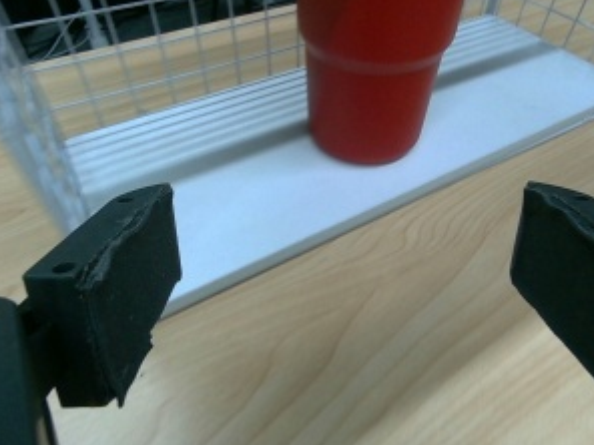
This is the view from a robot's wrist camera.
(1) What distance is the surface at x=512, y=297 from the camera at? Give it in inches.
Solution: ~8.8 in.
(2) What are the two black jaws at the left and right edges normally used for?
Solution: They are used for gripping and holding objects.
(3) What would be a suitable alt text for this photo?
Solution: A robot gripper's view of a red cup standing on a white panel beside a wire mesh, above a wood-grain surface.
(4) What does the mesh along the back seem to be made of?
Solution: Metal wire
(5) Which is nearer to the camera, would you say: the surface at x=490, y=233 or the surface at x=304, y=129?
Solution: The surface at x=490, y=233.
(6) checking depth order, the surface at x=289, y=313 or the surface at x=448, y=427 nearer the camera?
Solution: The surface at x=448, y=427.
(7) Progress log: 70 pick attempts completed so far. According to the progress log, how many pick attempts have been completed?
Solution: The log says 70 pick attempts have been completed.
